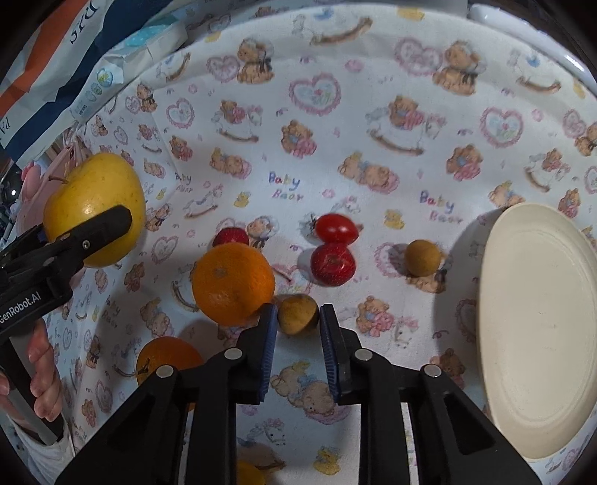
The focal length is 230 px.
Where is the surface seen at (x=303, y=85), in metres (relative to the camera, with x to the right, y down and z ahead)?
(0.003, -0.111, 0.124)

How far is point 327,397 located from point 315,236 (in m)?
0.109

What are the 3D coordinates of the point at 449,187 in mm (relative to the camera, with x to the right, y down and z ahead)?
(119, -51, 148)

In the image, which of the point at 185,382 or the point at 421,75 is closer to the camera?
the point at 185,382

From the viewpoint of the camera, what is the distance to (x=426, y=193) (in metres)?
0.159

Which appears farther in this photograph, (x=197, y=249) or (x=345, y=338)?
(x=197, y=249)

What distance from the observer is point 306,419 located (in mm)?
104

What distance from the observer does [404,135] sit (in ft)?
0.429

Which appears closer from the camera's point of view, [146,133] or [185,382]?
[185,382]

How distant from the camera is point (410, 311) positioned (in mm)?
124

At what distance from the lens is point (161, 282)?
174mm

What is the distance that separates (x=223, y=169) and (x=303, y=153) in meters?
0.089

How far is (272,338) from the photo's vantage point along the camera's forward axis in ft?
0.302

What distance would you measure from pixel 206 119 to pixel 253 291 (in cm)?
16.0

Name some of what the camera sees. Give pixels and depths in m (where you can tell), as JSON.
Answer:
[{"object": "strawberry", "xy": [230, 237]}, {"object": "cherry tomato", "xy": [337, 228], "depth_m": 0.144}, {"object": "cream plate", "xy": [537, 328]}, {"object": "apple", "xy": [93, 190]}, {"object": "small brown round fruit", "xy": [297, 312], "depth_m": 0.113}, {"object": "red fruit", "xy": [332, 264], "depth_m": 0.132}]

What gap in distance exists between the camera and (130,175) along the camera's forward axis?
0.386 feet

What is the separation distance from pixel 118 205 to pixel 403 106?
0.189 metres

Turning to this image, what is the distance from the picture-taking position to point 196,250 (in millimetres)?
184
